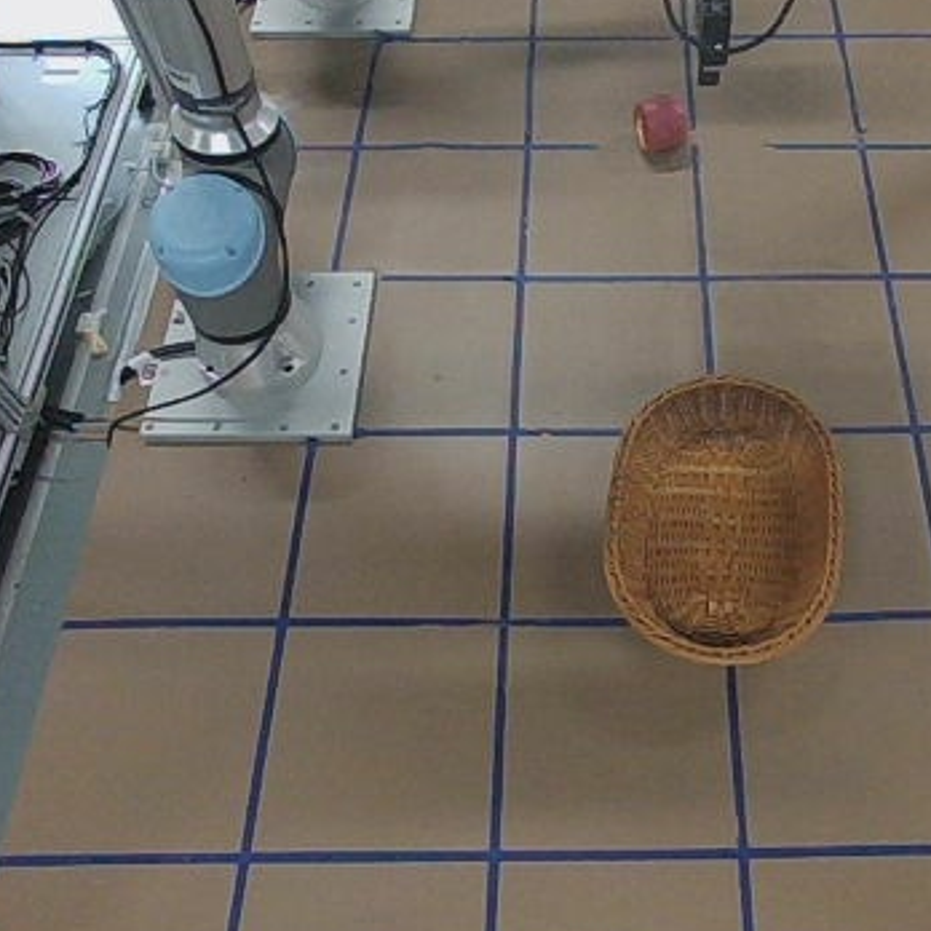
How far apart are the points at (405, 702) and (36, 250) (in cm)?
174.0
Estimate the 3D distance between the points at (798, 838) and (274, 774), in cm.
51.9
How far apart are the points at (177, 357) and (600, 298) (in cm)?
53.1
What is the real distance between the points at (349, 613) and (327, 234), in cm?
56.3
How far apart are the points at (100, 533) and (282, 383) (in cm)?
26.3
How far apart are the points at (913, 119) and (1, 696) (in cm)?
187.4
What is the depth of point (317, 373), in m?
1.206
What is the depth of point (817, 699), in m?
1.019
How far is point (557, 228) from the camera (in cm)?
134.4
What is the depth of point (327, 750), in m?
0.997
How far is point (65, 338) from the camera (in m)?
2.142
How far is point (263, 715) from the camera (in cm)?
101.3
